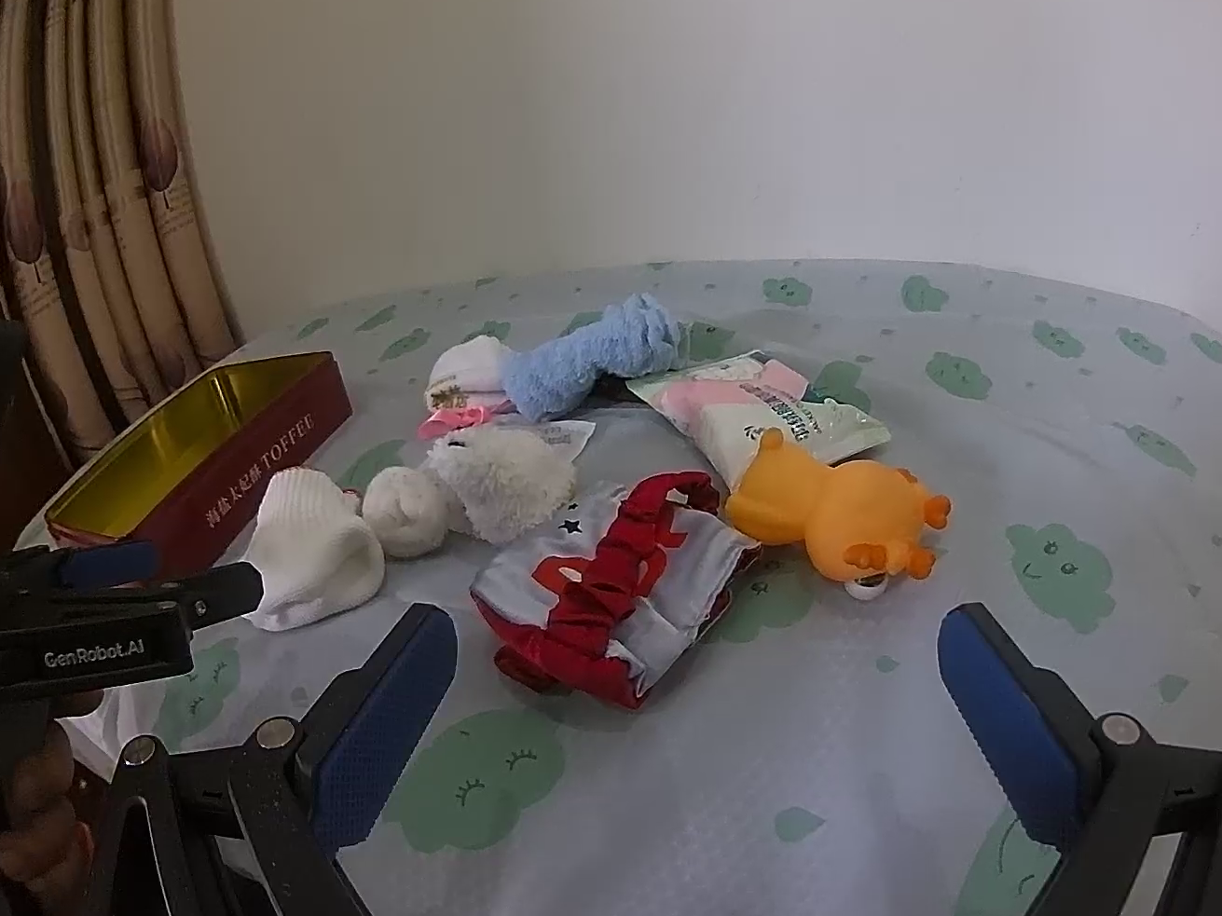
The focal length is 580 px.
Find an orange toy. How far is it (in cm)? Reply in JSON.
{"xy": [858, 516], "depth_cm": 19.7}
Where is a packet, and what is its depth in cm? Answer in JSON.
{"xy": [724, 407], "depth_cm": 28.8}
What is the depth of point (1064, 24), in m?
0.358
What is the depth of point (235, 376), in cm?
38.9
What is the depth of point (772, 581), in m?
0.220
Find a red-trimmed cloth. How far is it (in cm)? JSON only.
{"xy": [605, 592], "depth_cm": 17.1}
